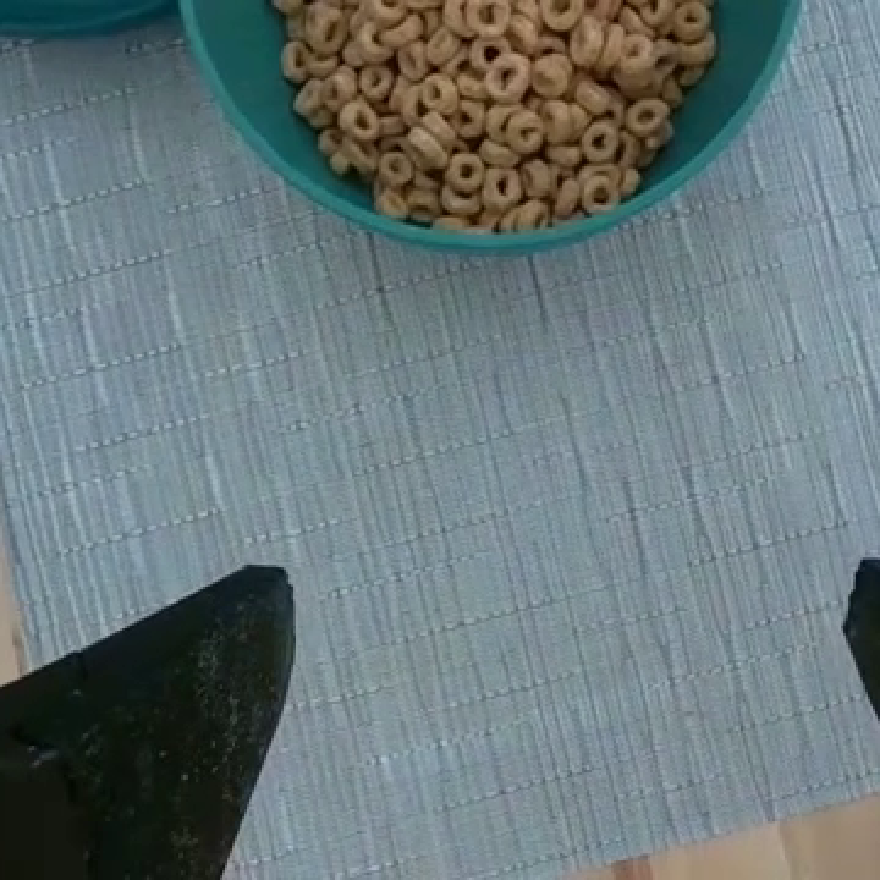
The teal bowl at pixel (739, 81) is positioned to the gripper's right.
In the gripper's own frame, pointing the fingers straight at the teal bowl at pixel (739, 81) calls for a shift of 0.047 m to the right and 0.071 m up.
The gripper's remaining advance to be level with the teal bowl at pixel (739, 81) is 0.120 m.
